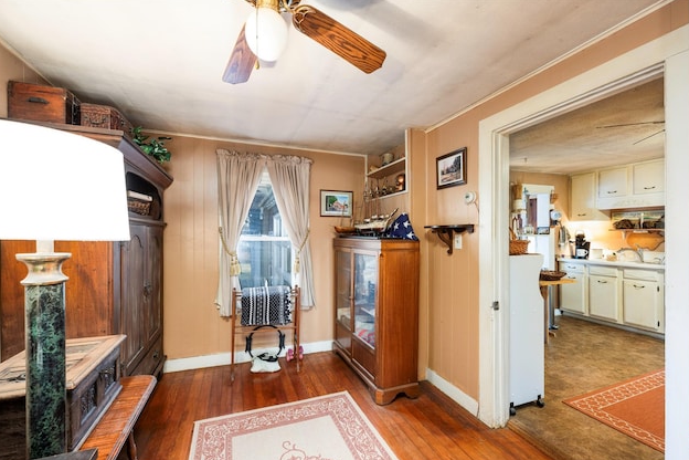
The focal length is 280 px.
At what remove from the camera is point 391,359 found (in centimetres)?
231

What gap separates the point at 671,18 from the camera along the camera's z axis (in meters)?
1.17

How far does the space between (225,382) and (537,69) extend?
3420 millimetres

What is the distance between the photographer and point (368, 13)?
1.26m

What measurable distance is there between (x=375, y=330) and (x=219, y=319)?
171 centimetres

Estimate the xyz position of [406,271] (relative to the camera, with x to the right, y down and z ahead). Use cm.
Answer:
(53, 36, 239)

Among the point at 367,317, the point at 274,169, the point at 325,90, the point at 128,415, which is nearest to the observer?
the point at 128,415

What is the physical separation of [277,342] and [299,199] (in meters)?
1.64

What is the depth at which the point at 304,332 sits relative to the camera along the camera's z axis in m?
3.27

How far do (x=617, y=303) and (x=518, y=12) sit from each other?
4643 mm

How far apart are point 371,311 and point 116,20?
2.50m

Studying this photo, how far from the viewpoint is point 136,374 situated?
6.59ft

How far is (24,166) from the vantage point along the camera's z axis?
2.01ft

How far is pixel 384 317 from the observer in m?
2.31

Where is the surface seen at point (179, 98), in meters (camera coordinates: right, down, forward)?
(-1.23, -0.97, 2.08)

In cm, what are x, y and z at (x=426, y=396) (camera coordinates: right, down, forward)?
(71, 144, 241)

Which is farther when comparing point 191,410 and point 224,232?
point 224,232

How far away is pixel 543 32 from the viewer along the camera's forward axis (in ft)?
4.52

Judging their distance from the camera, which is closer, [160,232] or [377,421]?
[377,421]

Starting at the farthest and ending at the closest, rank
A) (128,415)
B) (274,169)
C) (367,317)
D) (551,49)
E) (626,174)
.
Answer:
(626,174), (274,169), (367,317), (551,49), (128,415)

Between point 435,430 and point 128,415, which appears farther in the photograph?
point 435,430

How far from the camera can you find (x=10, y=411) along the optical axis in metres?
0.91

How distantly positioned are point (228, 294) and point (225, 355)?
66 cm
